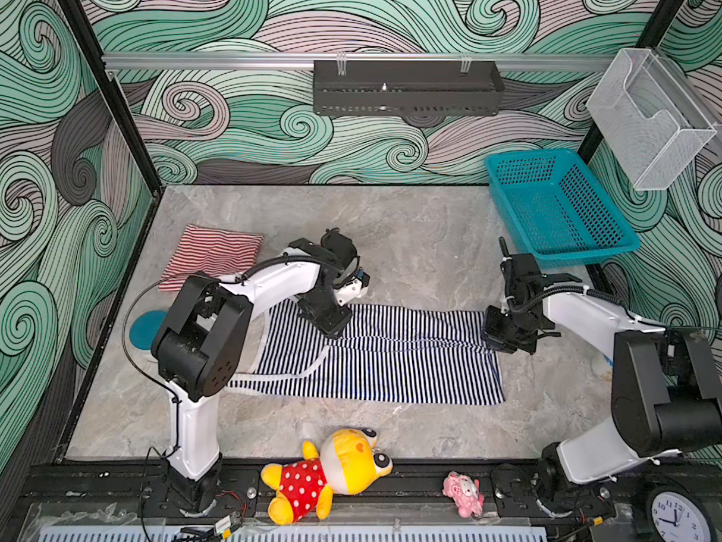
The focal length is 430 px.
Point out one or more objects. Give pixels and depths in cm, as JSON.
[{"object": "white slotted cable duct", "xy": [372, 541], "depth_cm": 71.0}, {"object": "yellow plush toy red dress", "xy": [351, 459], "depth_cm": 72.1}, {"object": "black perforated metal shelf", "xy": [348, 87], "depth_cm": 97.0}, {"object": "small pink plush toy", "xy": [464, 491], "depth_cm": 71.9}]
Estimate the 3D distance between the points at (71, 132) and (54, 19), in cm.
21.5
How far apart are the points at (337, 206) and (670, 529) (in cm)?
91.2
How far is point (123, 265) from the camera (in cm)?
110.5
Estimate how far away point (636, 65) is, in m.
0.940
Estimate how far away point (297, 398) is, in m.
0.856
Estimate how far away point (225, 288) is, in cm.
53.8
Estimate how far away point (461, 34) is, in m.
0.939
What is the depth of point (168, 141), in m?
1.161
